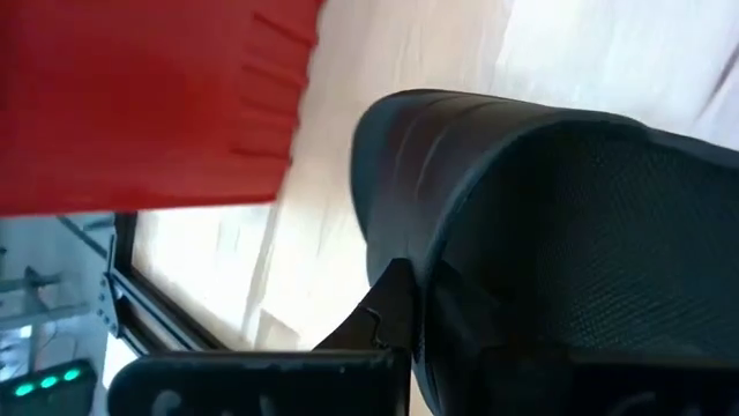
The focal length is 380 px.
If you measured from the camera, would pixel (499, 192) or pixel (256, 304) be closer?
Of pixel (499, 192) and pixel (256, 304), the shallower in depth is pixel (499, 192).
How far back from the lens is pixel (520, 279)?
Along the camera's viewing axis, pixel (520, 279) is 12.9 centimetres out.
Which lies at a shorter distance from the camera: pixel (285, 190) or pixel (479, 253)?
Comparing pixel (285, 190) and pixel (479, 253), the smaller distance from the camera belongs to pixel (479, 253).
Can you estimate how far pixel (140, 276) is from pixel (285, 190)?
From pixel (285, 190) to pixel (140, 276) it is 26.3 centimetres.
distance camera pixel (140, 276)
Pixel (140, 276) has a depth from the camera of 42.5 centimetres.
